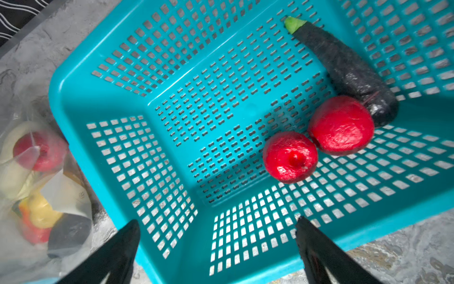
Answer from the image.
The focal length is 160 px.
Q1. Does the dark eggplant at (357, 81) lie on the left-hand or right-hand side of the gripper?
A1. Right

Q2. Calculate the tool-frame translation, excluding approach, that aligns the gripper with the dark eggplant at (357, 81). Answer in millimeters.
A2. Right 156 mm, up 61 mm

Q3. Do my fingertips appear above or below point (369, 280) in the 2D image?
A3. Above

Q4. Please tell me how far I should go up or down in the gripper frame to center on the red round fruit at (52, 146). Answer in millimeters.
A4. Down 41 mm

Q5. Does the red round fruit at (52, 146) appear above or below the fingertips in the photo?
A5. Above

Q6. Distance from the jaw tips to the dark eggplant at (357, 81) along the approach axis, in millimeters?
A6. 121 mm

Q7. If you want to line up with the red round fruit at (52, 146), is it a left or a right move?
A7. Left

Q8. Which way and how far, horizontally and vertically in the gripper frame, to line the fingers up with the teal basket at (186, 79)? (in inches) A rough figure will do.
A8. Left 2 in, up 2 in

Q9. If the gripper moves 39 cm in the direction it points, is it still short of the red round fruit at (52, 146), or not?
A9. No

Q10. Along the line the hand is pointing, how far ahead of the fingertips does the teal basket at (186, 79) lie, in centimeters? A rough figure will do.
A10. 19 cm

